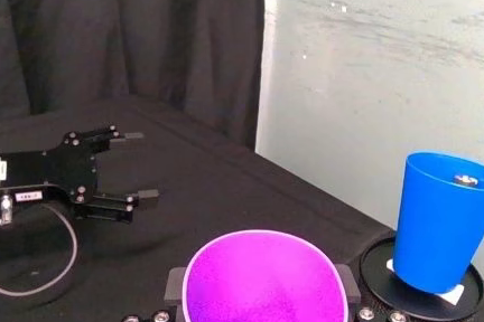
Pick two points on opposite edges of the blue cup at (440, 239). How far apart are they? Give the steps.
Physical size ~ 9.4 cm
Edges: (428, 292), (461, 158)
Apparent size = sqrt((461 - 428)**2 + (292 - 158)**2) = 138 px
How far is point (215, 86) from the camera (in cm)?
99.6
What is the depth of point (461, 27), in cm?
67.6
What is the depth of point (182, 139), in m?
0.73
